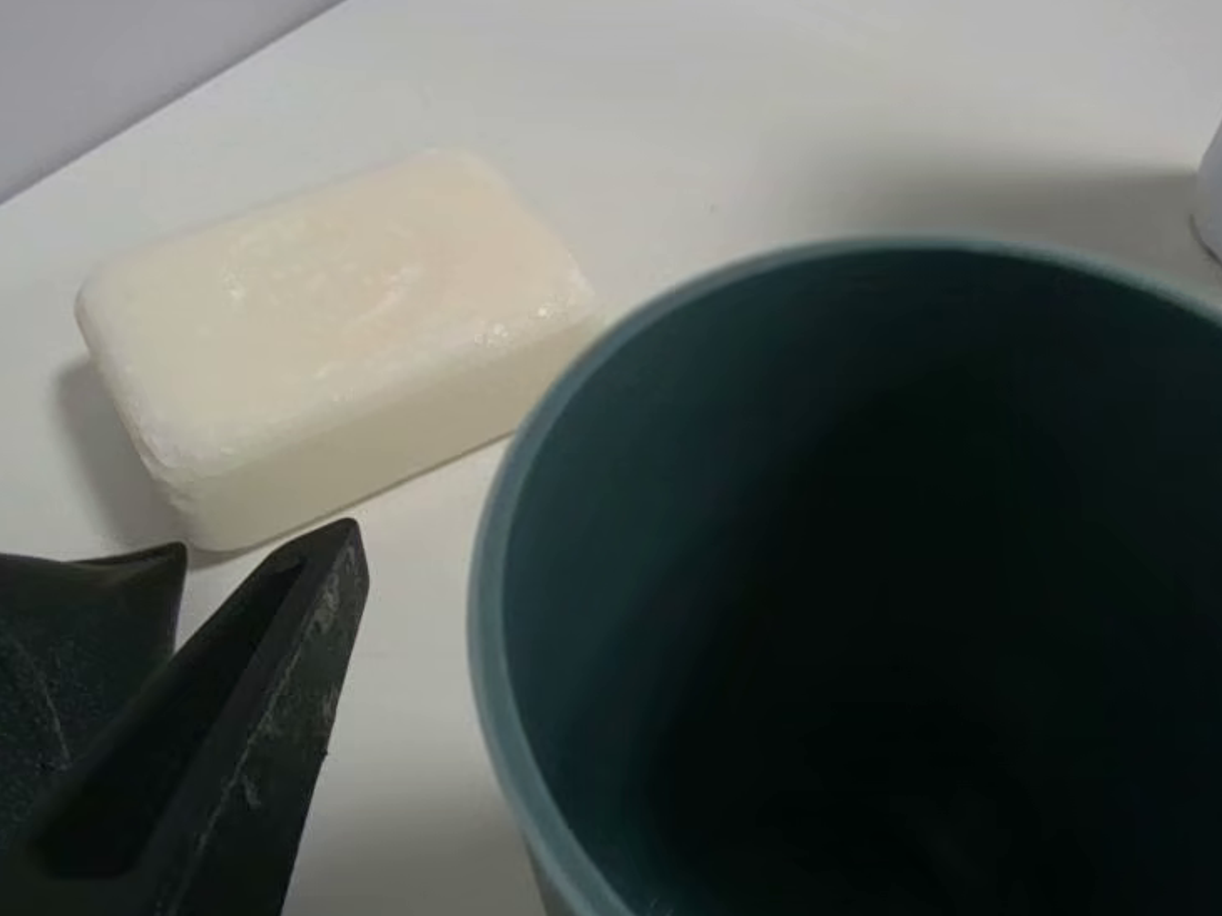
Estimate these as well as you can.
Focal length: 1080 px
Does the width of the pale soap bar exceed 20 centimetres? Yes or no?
no

